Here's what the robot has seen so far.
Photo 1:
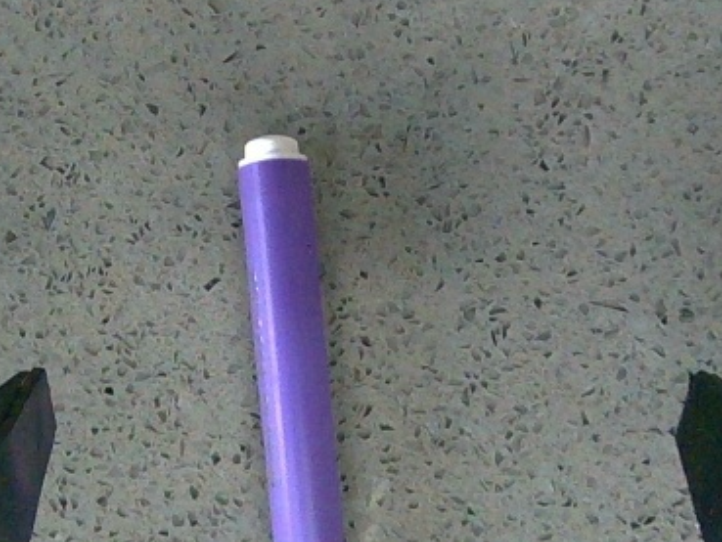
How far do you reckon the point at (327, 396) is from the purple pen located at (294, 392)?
7 mm
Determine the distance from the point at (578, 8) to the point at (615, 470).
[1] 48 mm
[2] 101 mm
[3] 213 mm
2
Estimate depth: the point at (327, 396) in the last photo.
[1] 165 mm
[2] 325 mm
1
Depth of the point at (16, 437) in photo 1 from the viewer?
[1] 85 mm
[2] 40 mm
1
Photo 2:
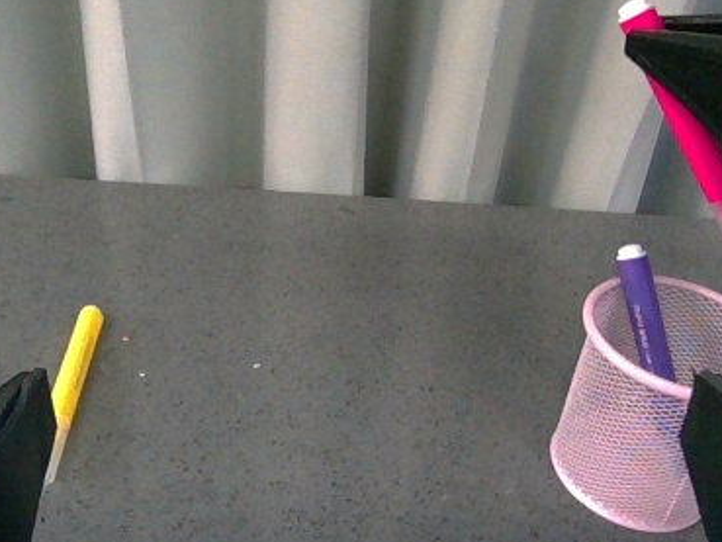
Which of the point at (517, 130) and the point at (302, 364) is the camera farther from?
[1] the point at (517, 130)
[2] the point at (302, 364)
1
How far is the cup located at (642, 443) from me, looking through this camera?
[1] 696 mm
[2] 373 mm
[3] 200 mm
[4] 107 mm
2
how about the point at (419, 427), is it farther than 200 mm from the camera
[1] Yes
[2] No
1
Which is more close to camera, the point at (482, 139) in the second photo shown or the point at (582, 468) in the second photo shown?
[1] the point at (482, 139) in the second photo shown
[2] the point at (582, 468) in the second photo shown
2
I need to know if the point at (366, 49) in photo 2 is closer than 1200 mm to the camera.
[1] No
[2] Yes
2
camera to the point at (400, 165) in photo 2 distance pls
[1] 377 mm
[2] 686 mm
2
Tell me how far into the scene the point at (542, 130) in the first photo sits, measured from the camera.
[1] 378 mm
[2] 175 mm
2
